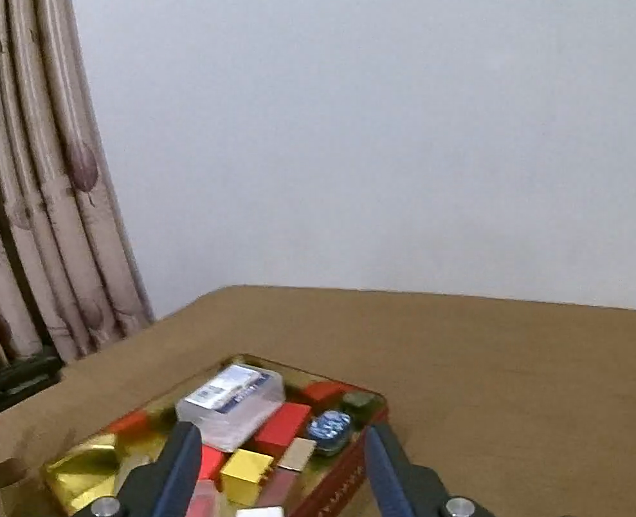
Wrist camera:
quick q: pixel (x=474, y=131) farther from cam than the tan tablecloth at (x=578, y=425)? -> Yes.
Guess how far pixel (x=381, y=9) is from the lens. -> Somewhere near 18.6 in.
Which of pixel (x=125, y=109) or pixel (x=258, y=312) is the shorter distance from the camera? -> Pixel (x=258, y=312) is nearer the lens.
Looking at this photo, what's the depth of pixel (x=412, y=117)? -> Somewhere near 20.0 in.
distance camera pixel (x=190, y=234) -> Looks like 32.1 in.
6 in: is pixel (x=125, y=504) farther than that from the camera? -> No.
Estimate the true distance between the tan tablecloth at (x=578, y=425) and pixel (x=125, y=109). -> It comes to 38.6 in.
